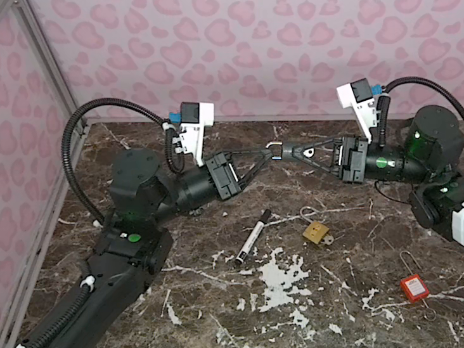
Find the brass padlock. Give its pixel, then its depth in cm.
(316, 231), 100.1 cm
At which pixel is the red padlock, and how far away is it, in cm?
(414, 287), 91.9 cm
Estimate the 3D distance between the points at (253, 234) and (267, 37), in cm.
44.5
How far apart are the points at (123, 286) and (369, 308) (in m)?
0.523
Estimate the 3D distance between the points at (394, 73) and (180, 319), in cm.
74.8
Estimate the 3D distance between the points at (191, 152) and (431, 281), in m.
0.562
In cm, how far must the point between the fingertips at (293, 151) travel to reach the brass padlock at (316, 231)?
35.0
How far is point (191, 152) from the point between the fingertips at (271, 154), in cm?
11.7
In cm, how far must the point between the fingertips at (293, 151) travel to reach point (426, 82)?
22.9
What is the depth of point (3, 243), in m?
0.960
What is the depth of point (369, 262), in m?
0.969
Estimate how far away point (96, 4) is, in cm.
101.6
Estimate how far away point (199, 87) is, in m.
1.191
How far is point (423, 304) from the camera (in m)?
0.893
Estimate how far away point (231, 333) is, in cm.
88.0
